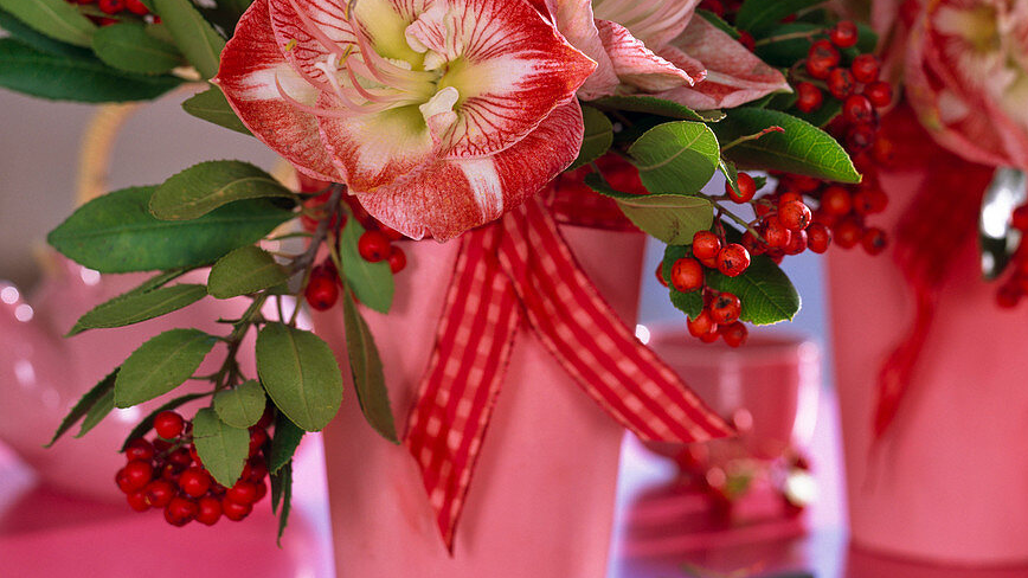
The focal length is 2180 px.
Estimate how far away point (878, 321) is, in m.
0.959
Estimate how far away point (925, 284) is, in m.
0.923
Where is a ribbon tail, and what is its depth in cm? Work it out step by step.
Position in the image: (464, 376)
Endpoints: (448, 550), (493, 224)
Span in the image = sqrt((493 - 448)^2 + (550 - 224)^2) = 329 px
Actual span ≈ 11.9 cm
Depth = focal length * actual span / span in the image = 2180 * 11.9 / 329 = 78.9 cm
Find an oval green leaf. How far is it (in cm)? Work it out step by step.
Position in the image: (155, 237)
Endpoints: (49, 237), (290, 217)
Span in the image = sqrt((290 - 49)^2 + (237 - 217)^2) = 242 px
Actual span ≈ 8.6 cm
Depth = focal length * actual span / span in the image = 2180 * 8.6 / 242 = 77.5 cm
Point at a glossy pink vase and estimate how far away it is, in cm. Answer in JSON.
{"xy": [508, 496], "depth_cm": 80.7}
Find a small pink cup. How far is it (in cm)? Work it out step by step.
Position in the image: (750, 386)
Endpoints: (650, 339), (813, 417)
Span in the image = sqrt((813 - 650)^2 + (417 - 339)^2) = 181 px
Actual span ≈ 9.0 cm
Depth = focal length * actual span / span in the image = 2180 * 9.0 / 181 = 108.4 cm
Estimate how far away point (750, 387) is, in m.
1.081
